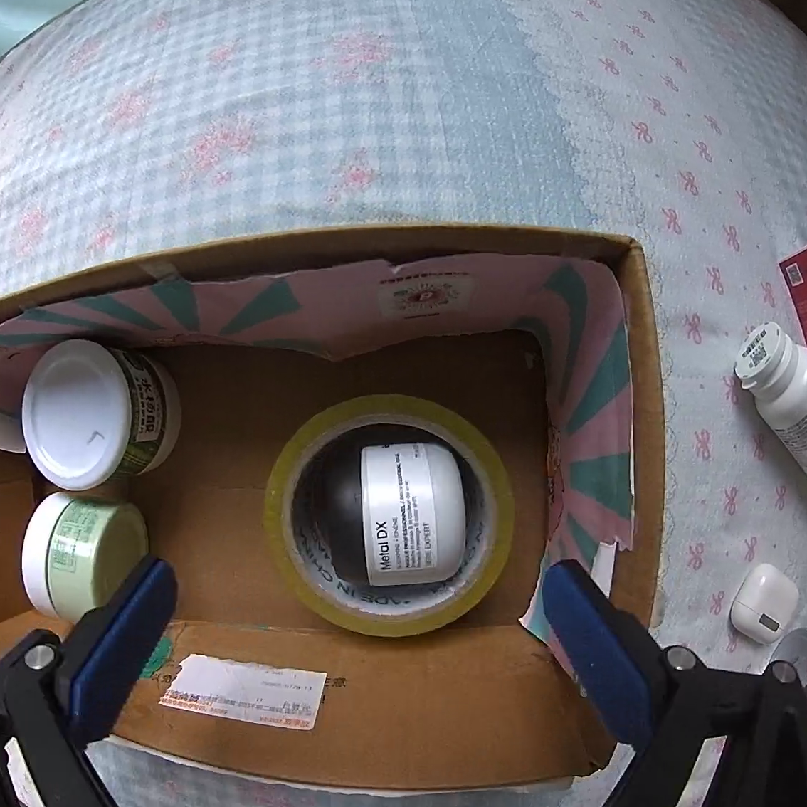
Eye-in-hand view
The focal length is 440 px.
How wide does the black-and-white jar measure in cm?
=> A grasp on the black-and-white jar requires a jaw opening of about 5.5 cm.
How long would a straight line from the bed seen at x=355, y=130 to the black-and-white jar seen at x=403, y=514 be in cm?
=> The segment joining the bed and the black-and-white jar has a length of 19.4 cm.
